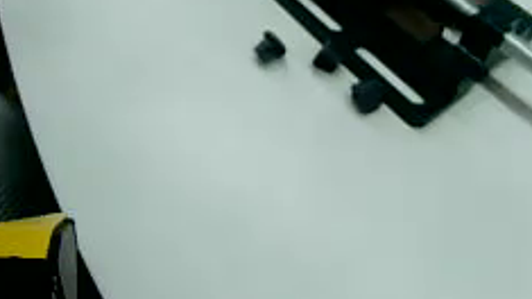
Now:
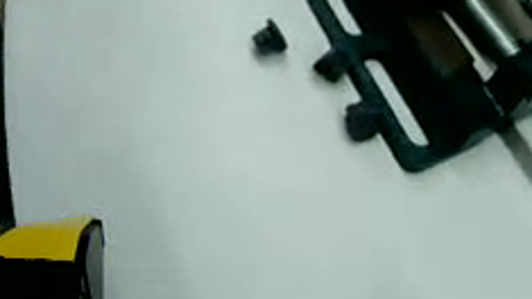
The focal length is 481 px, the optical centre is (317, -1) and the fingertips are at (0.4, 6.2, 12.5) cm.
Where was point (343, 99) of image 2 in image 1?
[345, 83]
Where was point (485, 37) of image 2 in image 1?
[449, 6]
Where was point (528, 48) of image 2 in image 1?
[486, 8]
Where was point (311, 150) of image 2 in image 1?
[326, 130]
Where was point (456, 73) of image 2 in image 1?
[432, 40]
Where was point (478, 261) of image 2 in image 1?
[493, 183]
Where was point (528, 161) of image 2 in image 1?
[509, 98]
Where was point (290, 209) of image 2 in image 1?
[326, 179]
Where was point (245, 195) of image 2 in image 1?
[285, 177]
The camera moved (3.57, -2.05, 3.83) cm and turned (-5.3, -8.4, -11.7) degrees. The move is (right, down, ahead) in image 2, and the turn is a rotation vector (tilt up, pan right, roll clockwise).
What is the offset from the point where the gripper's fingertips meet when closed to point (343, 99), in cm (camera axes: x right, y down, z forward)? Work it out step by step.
Match in image 1: (345, 83)
Lens distortion: small
Corrected for the turn = (345, 83) rotated by (5.3, 8.4, 11.7) degrees = (402, 50)
Parallax in x = 402 − 343 = 59 px
Pixels from centre = 402 − 317 = 85 px
Depth = (focal length × move right − pixels from centre × move ahead) / parallax = (481 × 3.57 − 85 × 3.83) / 59 = (1717.17 − 325.55) / 59 = 1391.62 / 59 = 23.6 cm
Right of the camera = (x − centre x) × depth / focal length = (343 − 317) × 23.6 / 481 = 1.3 cm
Down from the camera = (y − centre y) × depth / focal length = (99 − (-1)) × 23.6 / 481 = 4.9 cm
Offset = (right, down, depth) − fingertips = (1.3, 4.9, 23.6) − (0.4, 6.2, 12.5) = (0.9, -1.3, 11.1) cm
Is that point where the fingertips would close? no
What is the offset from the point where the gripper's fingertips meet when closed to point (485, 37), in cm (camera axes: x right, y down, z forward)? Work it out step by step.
Match in image 1: (449, 6)
Lens distortion: too large to triangulate
Depth by eye ≈ 23.8 cm
Right of the camera ≈ 8.7 cm
Down from the camera ≈ 1.9 cm
Offset = (right, down, depth) − fingertips = (8.7, 1.9, 23.8) − (0.4, 6.2, 12.5) = (8.3, -4.3, 11.3) cm
Is that point where the fingertips would close? no
